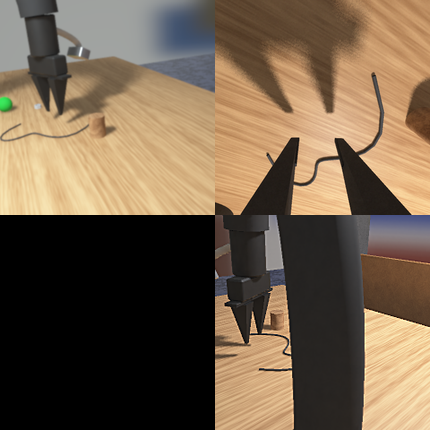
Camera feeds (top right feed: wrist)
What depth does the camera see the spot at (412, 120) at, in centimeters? 15.5
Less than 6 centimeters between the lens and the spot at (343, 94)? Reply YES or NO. NO.
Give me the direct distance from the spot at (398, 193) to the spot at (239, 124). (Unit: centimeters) 29.2
